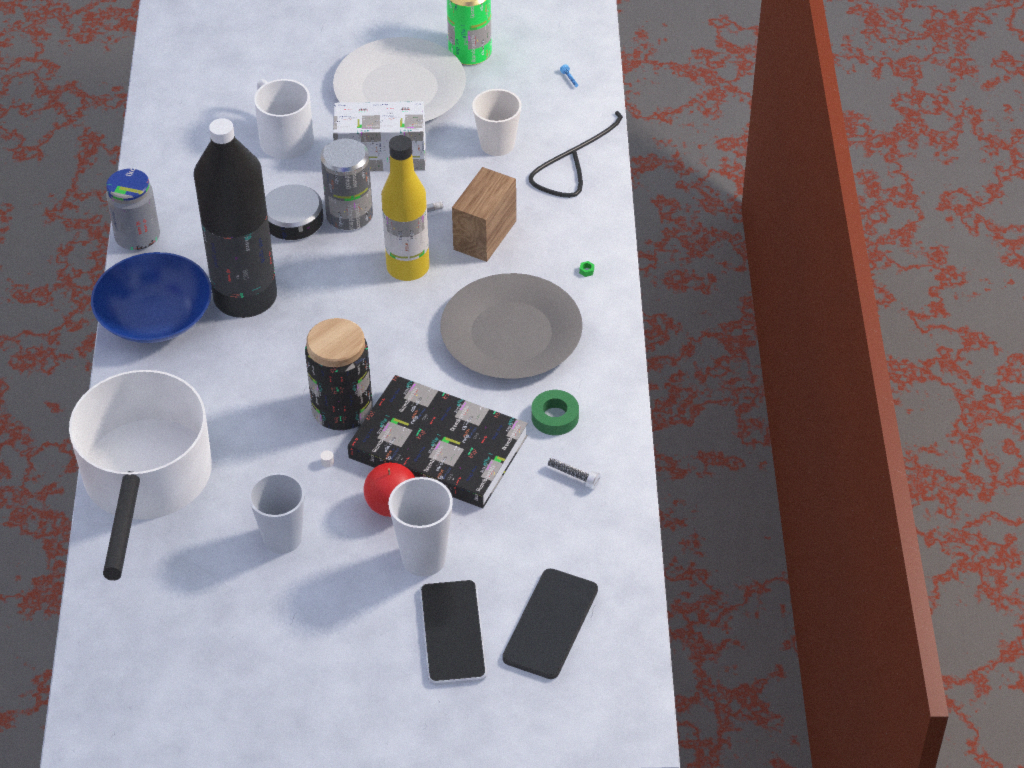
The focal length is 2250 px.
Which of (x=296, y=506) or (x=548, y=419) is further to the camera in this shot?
(x=548, y=419)

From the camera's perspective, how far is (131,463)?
2890 mm

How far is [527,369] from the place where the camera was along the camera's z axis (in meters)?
2.98

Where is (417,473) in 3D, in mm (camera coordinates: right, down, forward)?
(-120, 113, 2853)

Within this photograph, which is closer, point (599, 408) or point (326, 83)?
point (599, 408)

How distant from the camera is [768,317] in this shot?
3.88 m

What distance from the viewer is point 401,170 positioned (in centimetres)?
296.3

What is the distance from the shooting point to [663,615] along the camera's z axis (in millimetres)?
2734

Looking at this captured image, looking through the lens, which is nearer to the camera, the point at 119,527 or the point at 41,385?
the point at 119,527

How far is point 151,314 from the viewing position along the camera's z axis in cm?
305.9

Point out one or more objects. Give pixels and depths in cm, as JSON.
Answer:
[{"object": "bottle", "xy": [404, 215], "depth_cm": 300.6}, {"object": "jar", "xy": [132, 209], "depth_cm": 307.7}]

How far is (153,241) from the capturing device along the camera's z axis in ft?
10.30

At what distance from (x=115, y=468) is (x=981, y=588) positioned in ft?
4.99

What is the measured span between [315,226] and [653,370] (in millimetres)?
1014

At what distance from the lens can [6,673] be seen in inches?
141.25

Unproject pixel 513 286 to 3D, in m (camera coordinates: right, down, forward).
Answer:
(0.002, -0.133, 3.076)

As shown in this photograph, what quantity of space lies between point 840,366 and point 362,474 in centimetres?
69.1

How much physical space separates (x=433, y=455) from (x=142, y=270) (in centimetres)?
52.4
